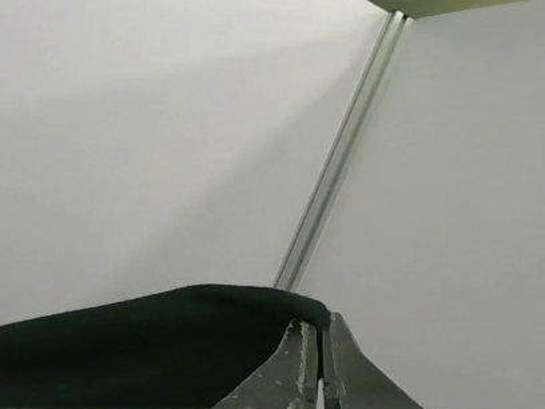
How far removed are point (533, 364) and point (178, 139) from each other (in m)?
0.526

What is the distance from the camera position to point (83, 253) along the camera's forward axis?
0.744 metres

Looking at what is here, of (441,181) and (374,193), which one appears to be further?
(374,193)

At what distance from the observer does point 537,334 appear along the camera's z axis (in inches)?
20.68

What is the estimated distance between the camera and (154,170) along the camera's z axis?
74.0 cm

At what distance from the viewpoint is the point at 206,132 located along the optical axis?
29.37 inches

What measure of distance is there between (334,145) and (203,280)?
286 mm

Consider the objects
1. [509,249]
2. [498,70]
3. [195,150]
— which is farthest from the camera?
[195,150]

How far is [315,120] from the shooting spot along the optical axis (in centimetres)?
78.4

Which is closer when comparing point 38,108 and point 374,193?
point 38,108

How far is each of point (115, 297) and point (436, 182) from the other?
48.2cm

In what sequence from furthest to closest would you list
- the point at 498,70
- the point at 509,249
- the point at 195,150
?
the point at 195,150 → the point at 498,70 → the point at 509,249

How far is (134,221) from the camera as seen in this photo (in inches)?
29.58

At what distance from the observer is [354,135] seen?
808mm

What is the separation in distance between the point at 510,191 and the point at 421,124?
0.179 metres

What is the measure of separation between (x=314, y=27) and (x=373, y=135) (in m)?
0.177

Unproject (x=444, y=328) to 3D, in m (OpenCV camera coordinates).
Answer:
(0.210, 0.151, 0.613)

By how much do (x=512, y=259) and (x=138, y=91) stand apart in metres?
0.510

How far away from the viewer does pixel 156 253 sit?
772 millimetres

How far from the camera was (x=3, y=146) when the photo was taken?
0.684m

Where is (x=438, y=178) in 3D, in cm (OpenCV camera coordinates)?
(22.2, -3.5, 68.6)

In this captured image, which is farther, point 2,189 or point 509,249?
point 2,189

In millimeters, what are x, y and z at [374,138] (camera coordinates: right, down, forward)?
(156, -100, 796)
